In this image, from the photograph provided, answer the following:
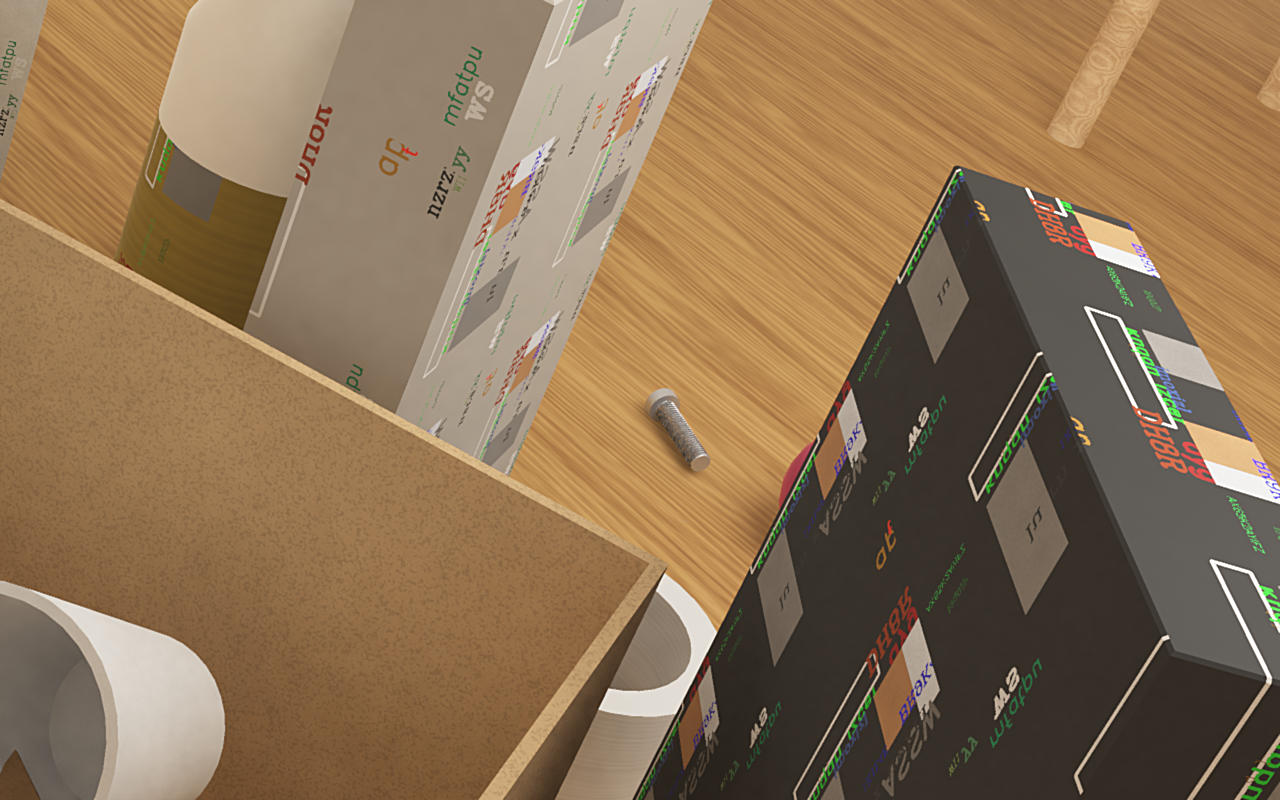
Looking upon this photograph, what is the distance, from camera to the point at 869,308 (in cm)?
120.3

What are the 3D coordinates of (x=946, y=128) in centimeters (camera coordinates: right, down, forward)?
(21.2, -18.8, 150.0)

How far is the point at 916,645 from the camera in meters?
0.494

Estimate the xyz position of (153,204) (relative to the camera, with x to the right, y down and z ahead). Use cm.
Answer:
(-16.6, -6.7, 74.0)

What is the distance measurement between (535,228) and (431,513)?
0.115 meters

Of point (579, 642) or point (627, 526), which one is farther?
point (627, 526)

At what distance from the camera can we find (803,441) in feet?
3.431

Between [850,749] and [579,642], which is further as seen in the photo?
[579,642]

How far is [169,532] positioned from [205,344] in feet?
0.210

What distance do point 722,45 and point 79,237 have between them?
2.044 ft

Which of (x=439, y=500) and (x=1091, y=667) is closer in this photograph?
(x=1091, y=667)

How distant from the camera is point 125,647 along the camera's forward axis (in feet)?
1.719

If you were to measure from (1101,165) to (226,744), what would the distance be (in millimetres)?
1046

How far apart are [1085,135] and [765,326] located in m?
0.527

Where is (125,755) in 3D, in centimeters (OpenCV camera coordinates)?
(-11.9, 8.2, 50.2)

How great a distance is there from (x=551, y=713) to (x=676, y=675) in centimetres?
27.4

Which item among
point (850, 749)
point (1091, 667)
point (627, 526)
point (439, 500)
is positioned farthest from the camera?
point (627, 526)

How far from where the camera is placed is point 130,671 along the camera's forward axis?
0.516 m

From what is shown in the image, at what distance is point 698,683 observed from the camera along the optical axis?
24.96 inches

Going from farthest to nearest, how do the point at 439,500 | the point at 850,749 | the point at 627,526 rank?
the point at 627,526 > the point at 439,500 > the point at 850,749

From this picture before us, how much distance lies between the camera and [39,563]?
0.658m

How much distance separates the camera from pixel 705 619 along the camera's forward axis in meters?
0.799

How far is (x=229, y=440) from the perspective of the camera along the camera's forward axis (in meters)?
0.618
